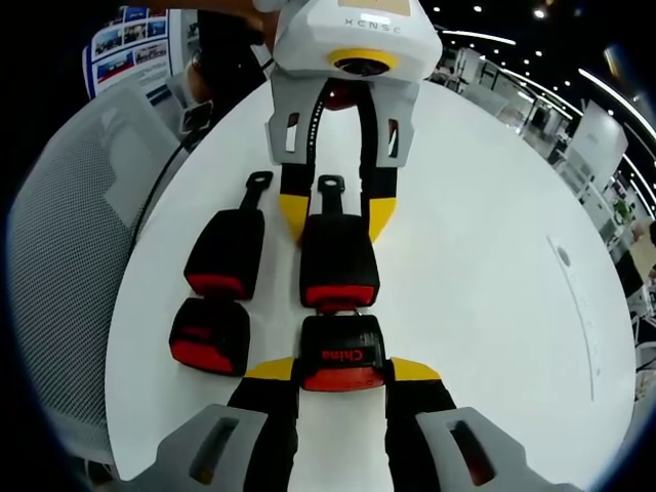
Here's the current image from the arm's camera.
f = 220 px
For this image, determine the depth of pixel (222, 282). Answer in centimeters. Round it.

13 cm

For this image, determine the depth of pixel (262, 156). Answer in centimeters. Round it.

27 cm

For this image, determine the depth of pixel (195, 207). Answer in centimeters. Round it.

21 cm

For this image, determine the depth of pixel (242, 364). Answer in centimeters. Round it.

12 cm

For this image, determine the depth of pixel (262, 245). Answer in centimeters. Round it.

18 cm

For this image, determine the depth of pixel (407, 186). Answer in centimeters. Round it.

25 cm

